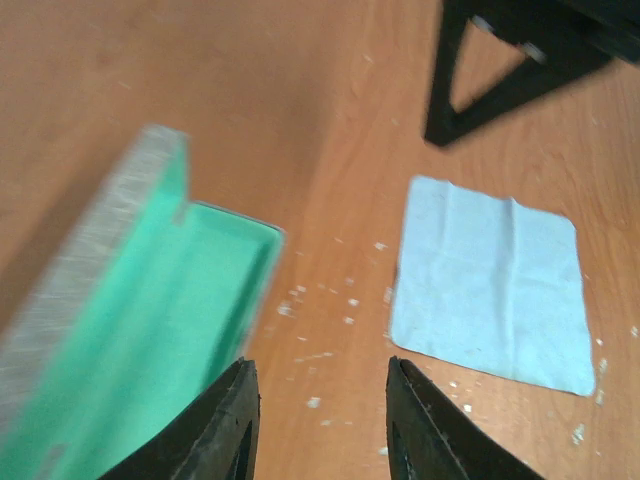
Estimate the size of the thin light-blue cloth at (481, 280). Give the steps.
True size ≈ 13.7 cm
Opposite edges: (399, 262), (583, 304)
Size in the image = sqrt((583 - 399)^2 + (304 - 262)^2) = 189 px
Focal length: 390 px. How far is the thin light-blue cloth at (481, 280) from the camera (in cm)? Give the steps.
Depth = focal length * true size / size in the image = 390 * 13.7 / 189 = 28.3 cm
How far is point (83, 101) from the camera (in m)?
0.280
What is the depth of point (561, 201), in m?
0.315
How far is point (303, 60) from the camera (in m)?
0.337
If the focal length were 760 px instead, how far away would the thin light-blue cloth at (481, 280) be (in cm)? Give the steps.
Depth = focal length * true size / size in the image = 760 * 13.7 / 189 = 55.1 cm
